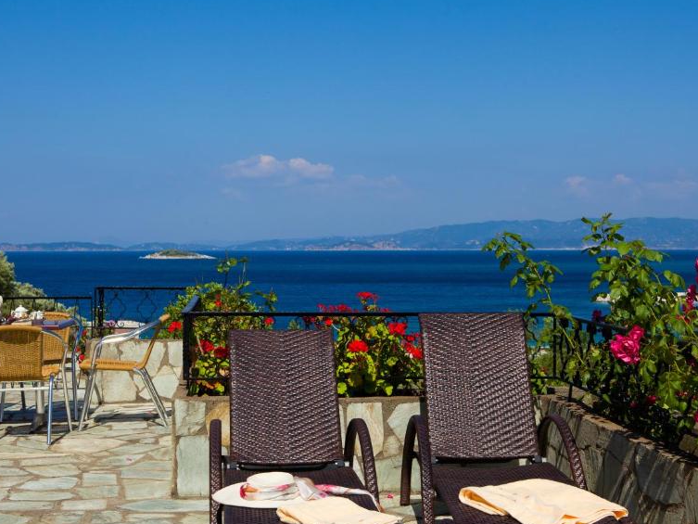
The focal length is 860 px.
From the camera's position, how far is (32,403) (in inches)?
315

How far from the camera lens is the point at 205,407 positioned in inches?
197

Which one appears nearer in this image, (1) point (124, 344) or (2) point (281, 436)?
(2) point (281, 436)

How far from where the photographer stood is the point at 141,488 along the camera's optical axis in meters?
5.20

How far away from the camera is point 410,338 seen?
212 inches

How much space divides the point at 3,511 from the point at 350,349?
7.02 ft

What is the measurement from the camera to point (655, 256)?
156 inches

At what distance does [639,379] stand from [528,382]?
1.98 ft

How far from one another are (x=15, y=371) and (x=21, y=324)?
2.83ft

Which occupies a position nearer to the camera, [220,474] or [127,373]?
[220,474]

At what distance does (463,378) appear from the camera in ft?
14.7

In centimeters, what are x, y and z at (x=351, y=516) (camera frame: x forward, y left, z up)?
(341, -1, -100)

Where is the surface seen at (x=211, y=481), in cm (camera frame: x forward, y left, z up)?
(366, 58, -93)

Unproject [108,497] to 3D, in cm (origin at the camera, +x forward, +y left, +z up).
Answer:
(498, 139, -136)

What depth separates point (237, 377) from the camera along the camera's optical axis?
4.41 metres

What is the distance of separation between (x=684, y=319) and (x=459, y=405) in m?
1.27

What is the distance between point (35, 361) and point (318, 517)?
3.68 metres

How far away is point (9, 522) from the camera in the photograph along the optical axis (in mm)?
4489

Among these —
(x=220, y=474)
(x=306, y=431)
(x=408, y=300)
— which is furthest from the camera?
(x=408, y=300)

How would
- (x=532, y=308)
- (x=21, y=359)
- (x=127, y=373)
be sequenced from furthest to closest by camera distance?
(x=127, y=373) → (x=21, y=359) → (x=532, y=308)

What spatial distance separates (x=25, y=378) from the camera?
6.34 meters

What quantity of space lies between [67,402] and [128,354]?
199 cm

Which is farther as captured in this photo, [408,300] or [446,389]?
[408,300]
